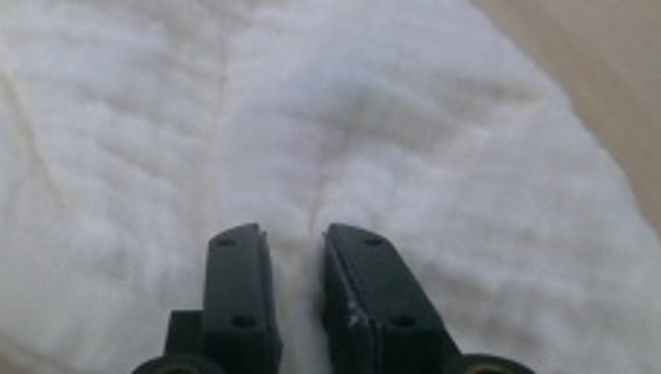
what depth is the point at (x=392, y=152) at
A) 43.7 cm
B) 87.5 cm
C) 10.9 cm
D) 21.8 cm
C
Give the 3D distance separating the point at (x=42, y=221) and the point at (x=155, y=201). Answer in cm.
1.8 cm.
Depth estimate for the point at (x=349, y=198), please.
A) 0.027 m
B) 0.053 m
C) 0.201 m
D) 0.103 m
D
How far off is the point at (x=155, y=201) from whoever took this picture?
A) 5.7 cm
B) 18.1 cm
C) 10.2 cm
C
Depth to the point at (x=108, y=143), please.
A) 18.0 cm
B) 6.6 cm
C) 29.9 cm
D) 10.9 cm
D
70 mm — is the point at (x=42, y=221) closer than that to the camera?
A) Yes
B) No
B
